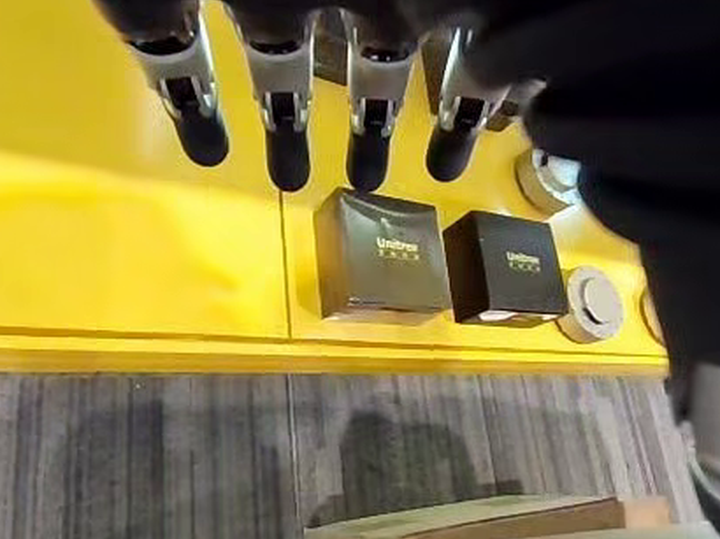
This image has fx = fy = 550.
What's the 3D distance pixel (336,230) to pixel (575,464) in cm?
89.7cm

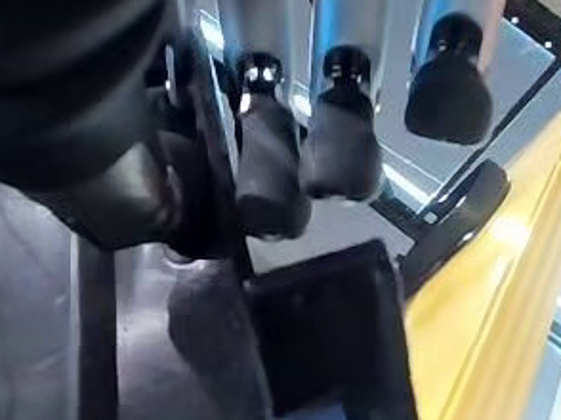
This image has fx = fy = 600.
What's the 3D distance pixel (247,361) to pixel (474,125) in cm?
6.5cm

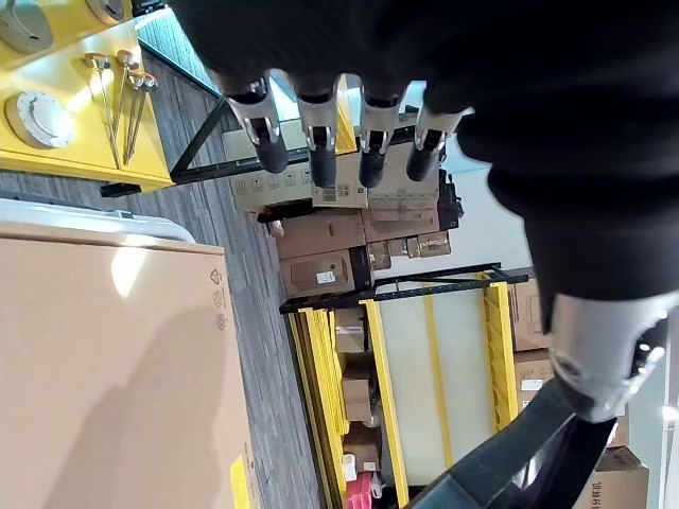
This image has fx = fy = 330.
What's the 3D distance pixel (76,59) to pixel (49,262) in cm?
62.9cm

